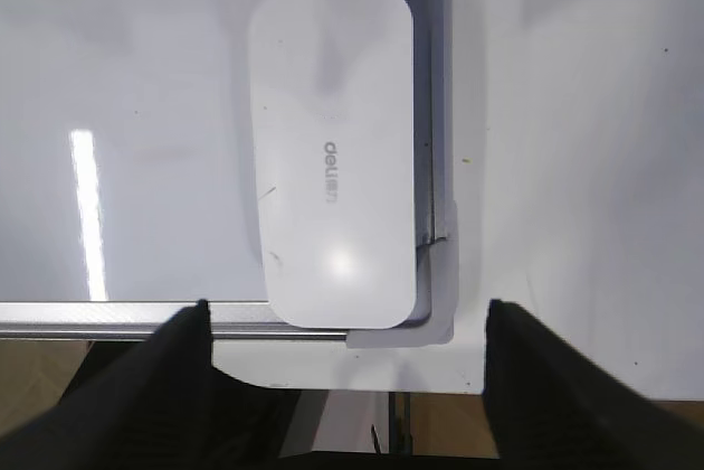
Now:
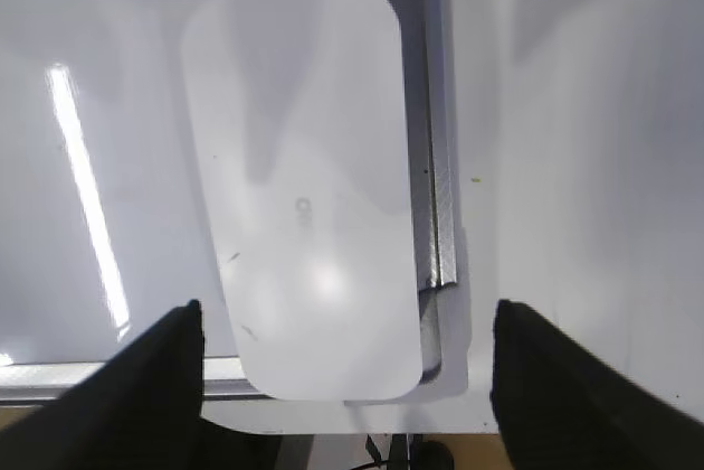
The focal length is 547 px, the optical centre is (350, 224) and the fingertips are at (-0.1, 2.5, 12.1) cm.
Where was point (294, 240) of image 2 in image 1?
[322, 189]
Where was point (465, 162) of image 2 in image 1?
[457, 143]
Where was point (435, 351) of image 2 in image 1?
[426, 303]
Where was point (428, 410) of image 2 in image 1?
[418, 365]
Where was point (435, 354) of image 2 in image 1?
[426, 305]
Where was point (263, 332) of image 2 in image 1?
[288, 261]
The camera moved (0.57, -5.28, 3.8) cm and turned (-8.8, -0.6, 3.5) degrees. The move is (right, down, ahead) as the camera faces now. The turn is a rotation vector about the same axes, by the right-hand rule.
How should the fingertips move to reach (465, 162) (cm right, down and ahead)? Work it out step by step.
Match in image 1: (457, 143)
Lens distortion: small
Corrected for the turn = (457, 143) rotated by (8.8, 0.6, -3.5) degrees = (459, 47)
Shift in y = 47 − 162 = -115 px
Pixels from centre = 47 − 224 = -177 px
Depth = (focal length × move down − pixels from centre × move ahead) / shift = (547 × (-5.28) − (-177) × 3.8) / (-115) = (-2888.16 − (-672.6)) / (-115) = -2215.56 / (-115) = 19.3 cm
Right of the camera = (x − centre x) × depth / focal length = (465 − 350) × 19.3 / 547 = 4.1 cm
Down from the camera = (y − centre y) × depth / focal length = (162 − 224) × 19.3 / 547 = -2.2 cm
Offset = (right, down, depth) − fingertips = (4.1, -2.2, 19.3) − (-0.1, 2.5, 12.1) = (4.2, -4.7, 7.2) cm
Between the fingers? no
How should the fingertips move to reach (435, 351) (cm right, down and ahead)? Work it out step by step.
Match in image 1: (426, 303)
Lens distortion: small
Corrected for the turn = (426, 303) rotated by (8.8, 0.6, -3.5) degrees = (433, 214)
Shift in y = 214 − 351 = -137 px
Pixels from centre = 214 − 224 = -10 px
Depth = (focal length × move down − pixels from centre × move ahead) / shift = (547 × (-5.28) − (-10) × 3.8) / (-137) = (-2888.16 − (-38)) / (-137) = -2850.16 / (-137) = 20.8 cm
Right of the camera = (x − centre x) × depth / focal length = (435 − 350) × 20.8 / 547 = 3.2 cm
Down from the camera = (y − centre y) × depth / focal length = (351 − 224) × 20.8 / 547 = 4.8 cm
Offset = (right, down, depth) − fingertips = (3.2, 4.8, 20.8) − (-0.1, 2.5, 12.1) = (3.3, 2.3, 8.7) cm
Between the fingers? no
